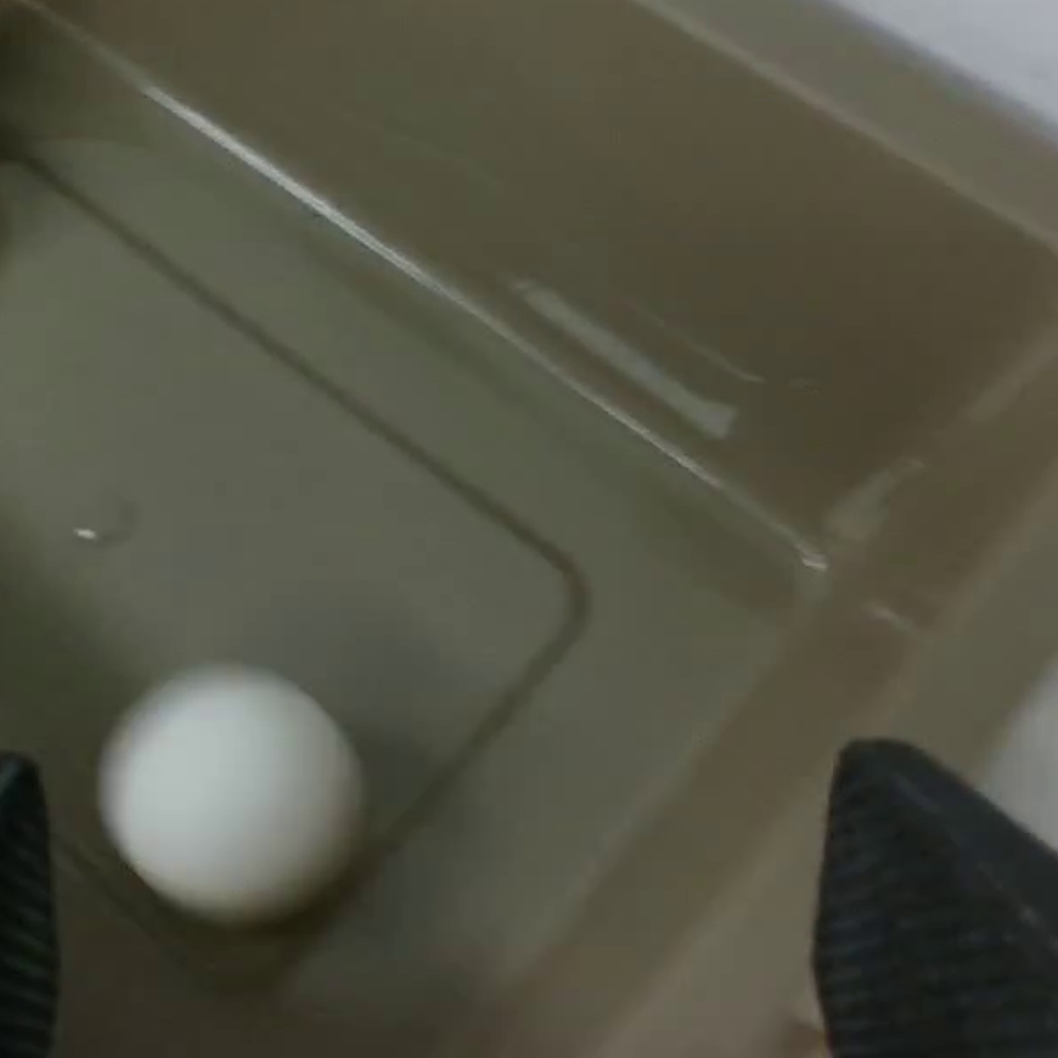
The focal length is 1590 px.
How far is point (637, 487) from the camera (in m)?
0.314
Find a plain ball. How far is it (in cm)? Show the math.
Pixel: (234, 770)
Edges: (140, 701), (326, 888)
Span in the image = sqrt((326 - 140)**2 + (888 - 701)**2) = 264 px
Physical span ~ 4.5 cm
Distance from the camera = focal length * physical span / span in the image = 1590 * 4.5 / 264 = 27.1 cm
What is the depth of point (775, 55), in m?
0.243
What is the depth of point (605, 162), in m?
0.289
